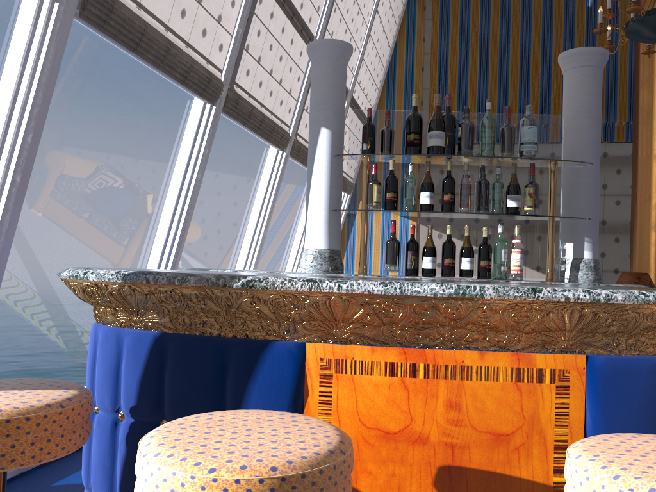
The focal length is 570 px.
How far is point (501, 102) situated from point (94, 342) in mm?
7070

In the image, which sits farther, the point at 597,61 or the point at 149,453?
the point at 597,61

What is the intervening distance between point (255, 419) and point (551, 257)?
1.93 meters

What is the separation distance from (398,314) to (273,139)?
3.76m

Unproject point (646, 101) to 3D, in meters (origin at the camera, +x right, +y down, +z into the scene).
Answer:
(3.15, -1.55, 5.85)

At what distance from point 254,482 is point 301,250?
594cm

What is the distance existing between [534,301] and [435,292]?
0.77 ft

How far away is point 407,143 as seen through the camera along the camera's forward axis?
266cm

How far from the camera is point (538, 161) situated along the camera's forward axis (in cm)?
262

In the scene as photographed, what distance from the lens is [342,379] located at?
1.43 metres

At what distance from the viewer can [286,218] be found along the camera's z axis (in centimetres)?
2888

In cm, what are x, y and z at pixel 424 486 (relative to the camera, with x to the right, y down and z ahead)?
(21, 58, 140)

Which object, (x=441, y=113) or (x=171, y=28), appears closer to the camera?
(x=441, y=113)

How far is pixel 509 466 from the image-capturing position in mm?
1401

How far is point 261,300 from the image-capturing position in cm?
141

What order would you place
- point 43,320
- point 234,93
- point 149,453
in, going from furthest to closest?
point 43,320 > point 234,93 > point 149,453

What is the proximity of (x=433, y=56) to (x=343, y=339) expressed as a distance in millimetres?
7238

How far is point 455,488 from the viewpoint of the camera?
1401mm

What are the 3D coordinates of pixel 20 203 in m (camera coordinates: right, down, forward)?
(-1.37, -0.21, 2.44)

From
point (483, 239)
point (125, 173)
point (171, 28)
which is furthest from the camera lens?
point (125, 173)

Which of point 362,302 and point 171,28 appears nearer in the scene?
point 362,302

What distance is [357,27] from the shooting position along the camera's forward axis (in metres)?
6.37

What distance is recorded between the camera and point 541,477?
1.40m
